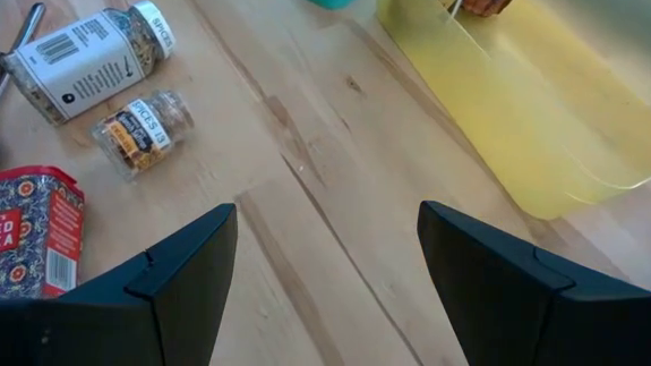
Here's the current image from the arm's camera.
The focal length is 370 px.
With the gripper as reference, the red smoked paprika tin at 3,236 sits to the left.
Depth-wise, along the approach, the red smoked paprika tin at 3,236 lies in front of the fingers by 5.9 cm.
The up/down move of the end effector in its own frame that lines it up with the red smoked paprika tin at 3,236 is 4.3 cm down.
